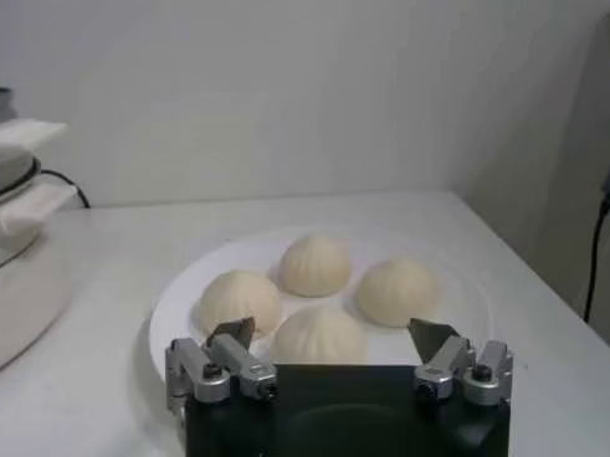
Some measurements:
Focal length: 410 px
Which is the far one, the point at x=411, y=24 or the point at x=86, y=432?
A) the point at x=86, y=432
B) the point at x=411, y=24
B)
How far is the point at x=118, y=250 from where the picture was taken?
A) 0.553 m
B) 0.339 m
A)
Find the real distance, not the image one, between the point at x=444, y=140 and the point at x=295, y=186.
A) 0.502 m
B) 0.258 m
B)
distance camera the point at x=444, y=140
A) 0.404 m
B) 0.663 m
B)
which of the point at x=306, y=291 and the point at x=295, y=186 does the camera see from farther away
A) the point at x=306, y=291
B) the point at x=295, y=186
B)
